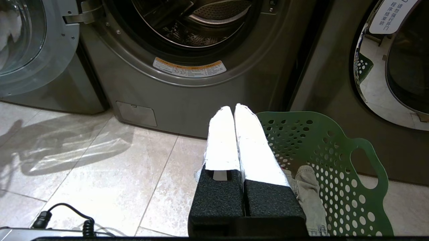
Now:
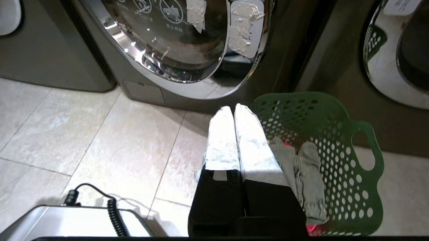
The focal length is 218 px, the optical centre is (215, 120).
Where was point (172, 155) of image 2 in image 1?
[161, 180]
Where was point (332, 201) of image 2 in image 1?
[335, 228]
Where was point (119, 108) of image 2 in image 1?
[109, 131]
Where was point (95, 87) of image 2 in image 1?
[86, 109]
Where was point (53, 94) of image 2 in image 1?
[41, 116]
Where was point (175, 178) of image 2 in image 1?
[163, 205]
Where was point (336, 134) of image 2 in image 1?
[333, 154]
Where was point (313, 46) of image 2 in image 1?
[306, 66]
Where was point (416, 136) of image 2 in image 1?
[413, 161]
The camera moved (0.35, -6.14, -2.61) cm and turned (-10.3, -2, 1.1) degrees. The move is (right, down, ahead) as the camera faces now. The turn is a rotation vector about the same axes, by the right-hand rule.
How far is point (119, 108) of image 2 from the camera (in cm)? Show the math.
Match in image 1: (109, 131)
Lens distortion: small
With the camera's turn undone = (109, 131) rotated by (10.3, 2, -1.1) degrees = (117, 94)
Disparity in y = 94 - 108 = -14 px
Pixels from centre = 94 - 120 = -26 px
Depth = (focal length * move down - pixels from centre * move ahead) / disparity = (218 * (-6.14) - (-26) * (-2.61)) / (-14) = (-1338.52 - 67.86) / (-14) = -1406.38 / (-14) = 100.5 cm
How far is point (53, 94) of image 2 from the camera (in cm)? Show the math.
Match in image 1: (41, 116)
Lens distortion: small
With the camera's turn undone = (41, 116) rotated by (10.3, 2, -1.1) degrees = (50, 80)
Disparity in y = 80 - 94 = -14 px
Pixels from centre = 80 - 120 = -40 px
Depth = (focal length * move down - pixels from centre * move ahead) / disparity = (218 * (-6.14) - (-40) * (-2.61)) / (-14) = (-1338.52 - 104.4) / (-14) = -1442.92 / (-14) = 103.1 cm
